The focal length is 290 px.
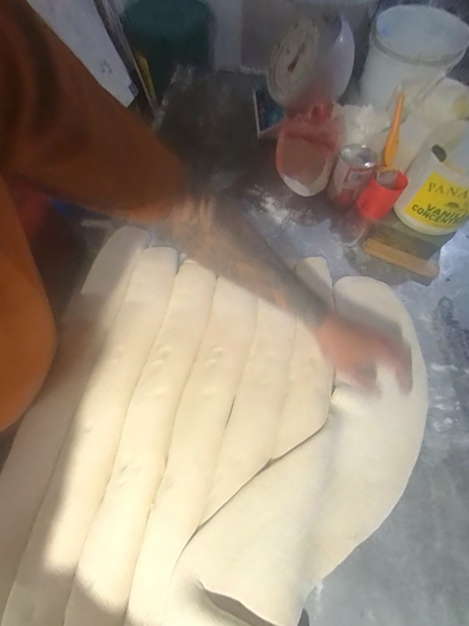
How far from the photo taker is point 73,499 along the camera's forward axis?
39.9 centimetres

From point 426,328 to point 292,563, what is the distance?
1.468 feet

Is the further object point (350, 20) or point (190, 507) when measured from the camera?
point (350, 20)

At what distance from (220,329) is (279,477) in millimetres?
241

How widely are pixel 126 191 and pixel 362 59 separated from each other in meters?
0.751

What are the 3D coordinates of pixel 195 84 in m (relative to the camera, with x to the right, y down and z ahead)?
(-0.115, -0.668, 0.836)

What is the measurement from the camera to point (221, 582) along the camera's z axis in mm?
350

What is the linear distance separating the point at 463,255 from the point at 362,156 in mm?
299

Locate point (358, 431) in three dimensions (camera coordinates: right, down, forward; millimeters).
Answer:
(197, 188, 455)

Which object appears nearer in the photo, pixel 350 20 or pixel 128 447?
pixel 128 447

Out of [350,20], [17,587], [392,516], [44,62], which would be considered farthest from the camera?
[350,20]

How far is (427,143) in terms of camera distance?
1.842 ft

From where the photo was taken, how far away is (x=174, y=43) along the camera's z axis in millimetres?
1676

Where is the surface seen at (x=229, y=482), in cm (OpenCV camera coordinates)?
(-0.7, 24.2, 40.9)

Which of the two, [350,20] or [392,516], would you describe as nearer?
[392,516]

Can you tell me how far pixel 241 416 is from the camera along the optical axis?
1.479 feet

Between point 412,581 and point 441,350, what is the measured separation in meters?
0.349

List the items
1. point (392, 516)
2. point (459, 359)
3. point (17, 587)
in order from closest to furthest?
1. point (17, 587)
2. point (392, 516)
3. point (459, 359)

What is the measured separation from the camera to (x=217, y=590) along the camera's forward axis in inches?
13.58

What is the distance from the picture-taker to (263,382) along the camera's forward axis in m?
0.470

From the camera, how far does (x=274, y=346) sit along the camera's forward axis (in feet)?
1.600

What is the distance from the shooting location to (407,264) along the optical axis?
59.1cm

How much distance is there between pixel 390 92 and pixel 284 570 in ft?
3.019
